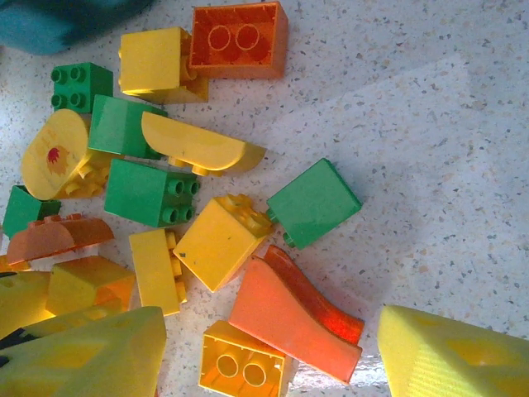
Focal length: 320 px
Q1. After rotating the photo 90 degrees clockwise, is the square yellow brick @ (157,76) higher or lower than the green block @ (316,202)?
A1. higher

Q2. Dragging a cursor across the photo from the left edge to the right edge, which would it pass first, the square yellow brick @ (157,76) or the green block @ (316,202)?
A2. the square yellow brick

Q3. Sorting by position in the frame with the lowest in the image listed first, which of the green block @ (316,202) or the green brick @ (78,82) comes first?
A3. the green block

